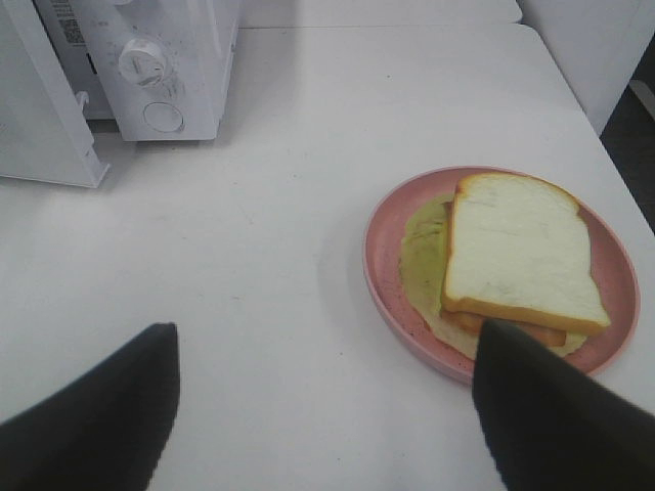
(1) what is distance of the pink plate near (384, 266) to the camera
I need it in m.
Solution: 0.429 m
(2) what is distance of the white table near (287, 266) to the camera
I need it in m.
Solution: 0.436 m
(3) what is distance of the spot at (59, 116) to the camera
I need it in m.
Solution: 0.420 m
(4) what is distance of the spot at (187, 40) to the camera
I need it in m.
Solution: 0.431 m
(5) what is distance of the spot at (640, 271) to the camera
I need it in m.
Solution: 0.436 m
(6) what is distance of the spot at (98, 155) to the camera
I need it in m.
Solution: 0.523 m
